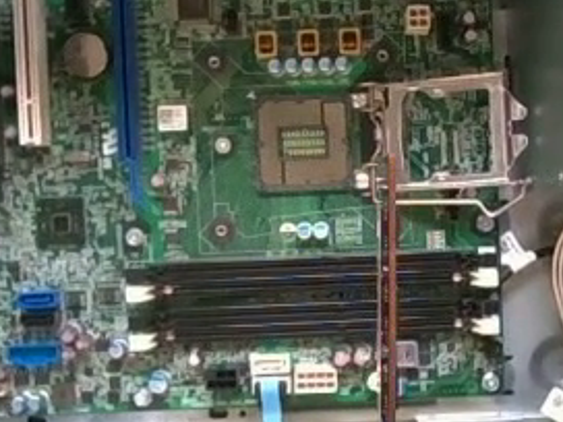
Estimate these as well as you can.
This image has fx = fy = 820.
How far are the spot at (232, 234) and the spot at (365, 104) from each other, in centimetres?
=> 8.3
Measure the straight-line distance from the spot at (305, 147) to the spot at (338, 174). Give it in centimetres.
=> 1.9
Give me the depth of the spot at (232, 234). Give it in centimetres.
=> 36.8
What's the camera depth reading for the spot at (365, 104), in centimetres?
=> 36.1
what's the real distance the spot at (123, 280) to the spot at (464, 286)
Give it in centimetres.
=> 15.2
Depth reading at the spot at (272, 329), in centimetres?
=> 36.2
